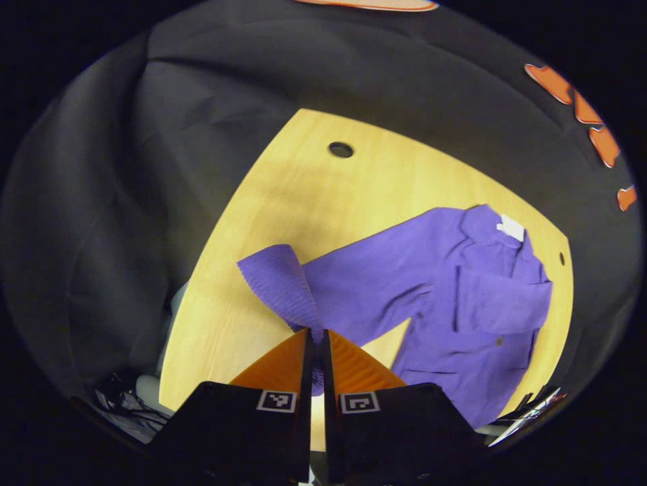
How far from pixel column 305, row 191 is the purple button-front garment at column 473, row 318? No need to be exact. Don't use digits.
Forty centimetres.
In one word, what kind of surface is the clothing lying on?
Table
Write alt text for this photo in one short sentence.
A robotic gripper handles a purple garment on a wooden table.
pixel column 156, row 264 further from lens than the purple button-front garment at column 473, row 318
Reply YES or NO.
YES.
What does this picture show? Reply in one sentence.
A gripper with orange fingers is over a purple long-sleeved garment that is spread on a light wooden table, with black fabric around it.
